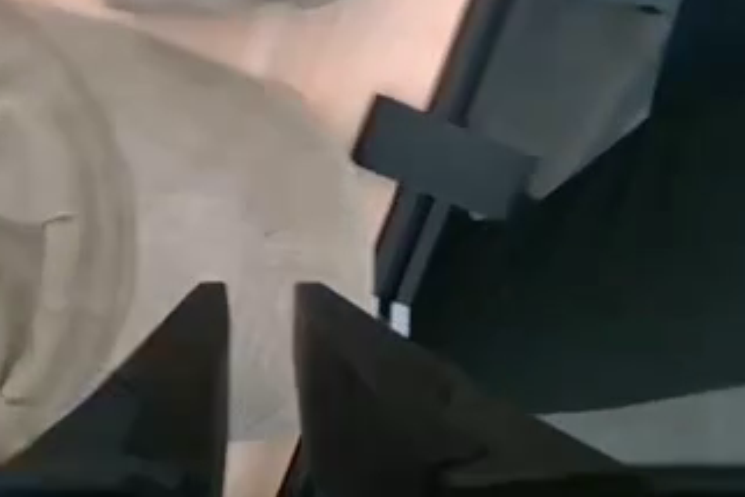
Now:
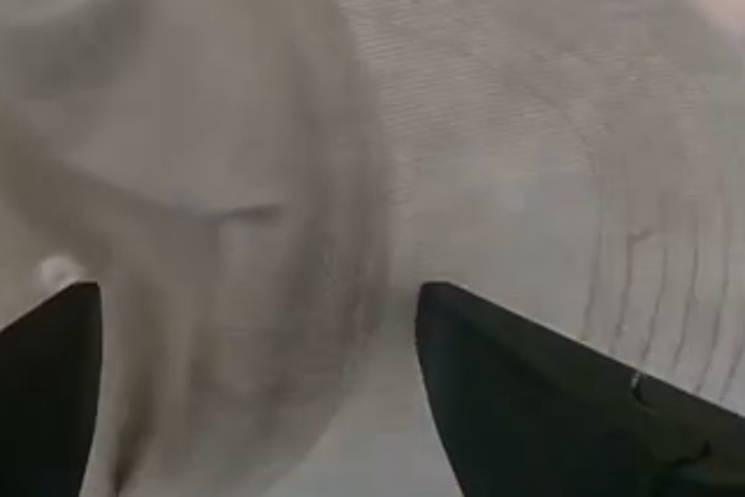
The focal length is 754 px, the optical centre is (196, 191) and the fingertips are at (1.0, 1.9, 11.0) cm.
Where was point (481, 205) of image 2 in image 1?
[183, 219]
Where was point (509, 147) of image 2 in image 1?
[203, 198]
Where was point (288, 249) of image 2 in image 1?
[79, 234]
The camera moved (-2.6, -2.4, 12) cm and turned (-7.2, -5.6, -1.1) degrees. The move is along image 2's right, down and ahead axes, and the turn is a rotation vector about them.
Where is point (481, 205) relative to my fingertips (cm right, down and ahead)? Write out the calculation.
Match in image 1: (183, 219)
Lens distortion: small
With the camera's turn undone = (183, 219) rotated by (7.2, 5.6, 1.1) degrees = (257, 124)
Shift in x = 257 - 481 = -224 px
Pixels from centre = 257 - 196 = 61 px
Depth = (focal length * move right - pixels from centre * move ahead) / shift = (754 * (-2.6) - 61 * 12) / (-224) = (-1960.4 - 732) / (-224) = -2692.4 / (-224) = 12.0 cm
Right of the camera = (x - centre x) * depth / focal length = (481 - 196) * 12.0 / 754 = 4.5 cm
Down from the camera = (y - centre y) * depth / focal length = (205 - 191) * 12.0 / 754 = 0.2 cm
Offset = (right, down, depth) - fingertips = (4.5, 0.2, 12.0) - (1.0, 1.9, 11.0) = (3.5, -1.7, 1.0) cm
Between the fingers? no
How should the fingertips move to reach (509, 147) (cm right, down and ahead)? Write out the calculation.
Match in image 1: (203, 198)
Lens distortion: small
With the camera's turn undone = (203, 198) rotated by (7.2, 5.6, 1.1) degrees = (278, 103)
Shift in x = 278 - 509 = -231 px
Pixels from centre = 278 - 196 = 82 px
Depth = (focal length * move right - pixels from centre * move ahead) / shift = (754 * (-2.6) - 82 * 12) / (-231) = (-1960.4 - 984) / (-231) = -2944.4 / (-231) = 12.7 cm
Right of the camera = (x - centre x) * depth / focal length = (509 - 196) * 12.7 / 754 = 5.3 cm
Down from the camera = (y - centre y) * depth / focal length = (147 - 191) * 12.7 / 754 = -0.7 cm
Offset = (right, down, depth) - fingertips = (5.3, -0.7, 12.7) - (1.0, 1.9, 11.0) = (4.3, -2.6, 1.7) cm
Between the fingers? no
